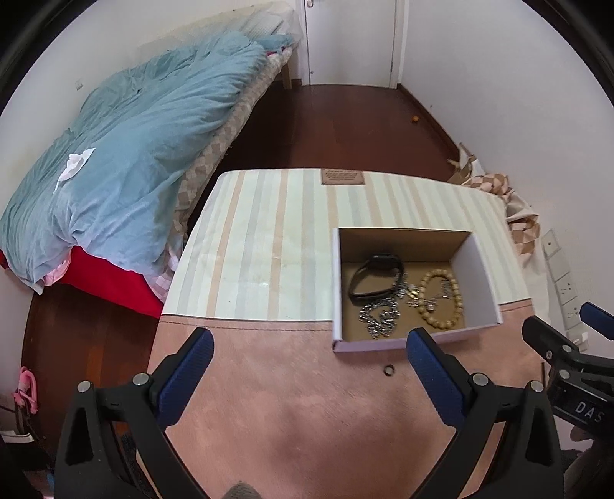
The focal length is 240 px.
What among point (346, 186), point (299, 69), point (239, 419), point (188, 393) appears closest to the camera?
point (188, 393)

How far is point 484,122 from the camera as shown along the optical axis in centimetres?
76.9

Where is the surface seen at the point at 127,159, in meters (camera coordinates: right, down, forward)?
(-0.291, -0.162, 0.267)

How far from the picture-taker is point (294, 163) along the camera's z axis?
112.6 centimetres

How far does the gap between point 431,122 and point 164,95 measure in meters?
1.660

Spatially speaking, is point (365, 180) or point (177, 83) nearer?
point (365, 180)

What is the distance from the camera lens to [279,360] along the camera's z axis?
0.807 ft

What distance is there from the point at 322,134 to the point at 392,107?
796mm

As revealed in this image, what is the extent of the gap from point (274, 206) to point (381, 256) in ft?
0.615

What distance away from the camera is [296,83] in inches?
71.17

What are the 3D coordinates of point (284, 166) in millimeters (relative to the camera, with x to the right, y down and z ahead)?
(-122, -471, 1114)

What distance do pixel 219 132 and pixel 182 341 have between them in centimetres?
51.2

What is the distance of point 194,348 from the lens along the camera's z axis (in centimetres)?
8.7

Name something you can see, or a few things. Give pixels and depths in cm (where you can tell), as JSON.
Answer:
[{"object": "open white cardboard box", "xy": [481, 265], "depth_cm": 21.9}, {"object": "silver chain", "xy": [380, 316]}, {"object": "small dark ring", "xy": [389, 370]}, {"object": "blue duvet", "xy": [134, 146], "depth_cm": 27.8}, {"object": "black watch band", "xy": [378, 274]}, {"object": "wooden bead bracelet", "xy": [441, 295]}]

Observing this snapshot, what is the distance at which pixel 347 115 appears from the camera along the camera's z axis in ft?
4.638

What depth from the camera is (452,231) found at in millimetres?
240

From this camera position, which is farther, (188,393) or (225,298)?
(225,298)

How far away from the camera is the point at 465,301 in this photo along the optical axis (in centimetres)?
25.2
